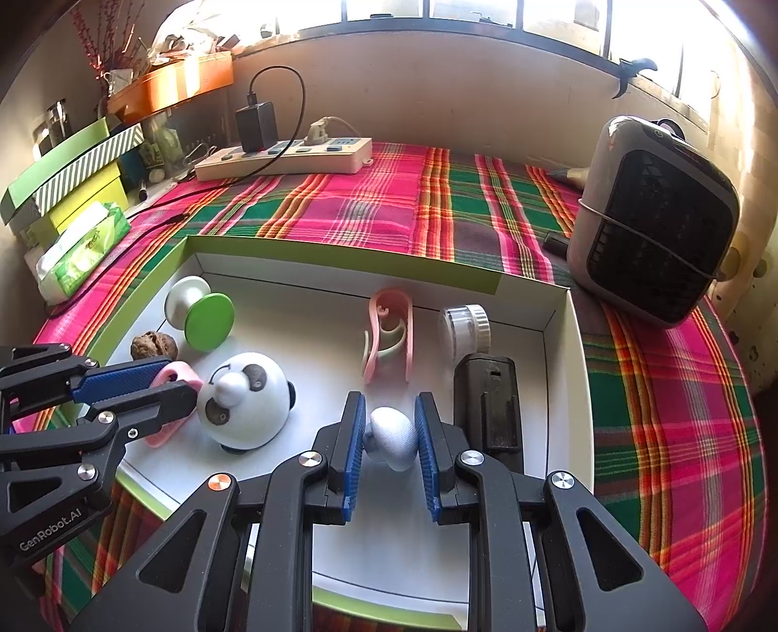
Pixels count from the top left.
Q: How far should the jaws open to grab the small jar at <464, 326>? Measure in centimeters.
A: roughly 2.1 cm
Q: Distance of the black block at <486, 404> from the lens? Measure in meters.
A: I'd say 0.107 m.
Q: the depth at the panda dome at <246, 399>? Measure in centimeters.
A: Around 10.9 cm.
